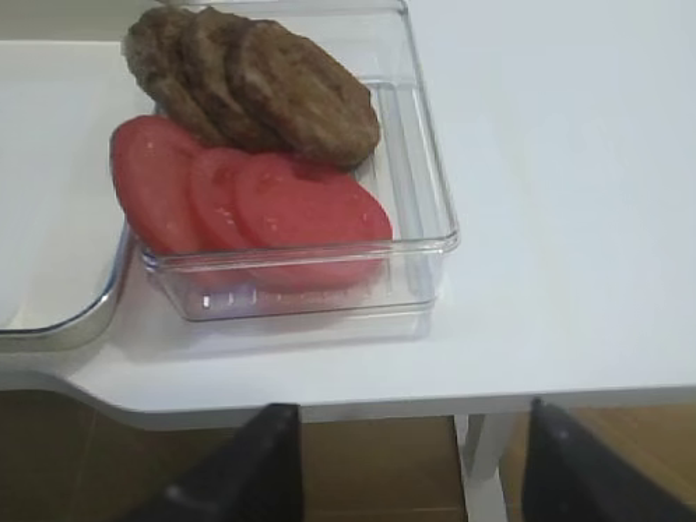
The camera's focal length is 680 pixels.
After turning this image a quarter turn clockwise, is the red tomato slice at (153, 152) above or below the patty at (287, 83)?
Above
If this shot were displayed unmirrored, unlike a selfie preview, is the red tomato slice at (153, 152) on the left or right of the patty at (287, 83)?
Left
